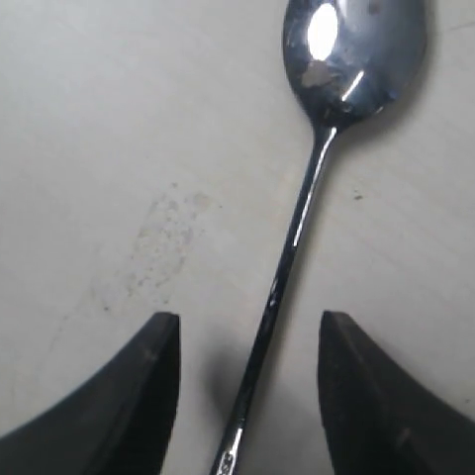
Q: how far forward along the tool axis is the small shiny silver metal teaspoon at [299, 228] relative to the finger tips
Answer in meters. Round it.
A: 0.03 m.
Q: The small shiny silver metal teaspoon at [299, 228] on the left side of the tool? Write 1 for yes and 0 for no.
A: 0
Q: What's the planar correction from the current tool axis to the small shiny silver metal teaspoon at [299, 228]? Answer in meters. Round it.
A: Right 0.01 m, up 0.02 m.
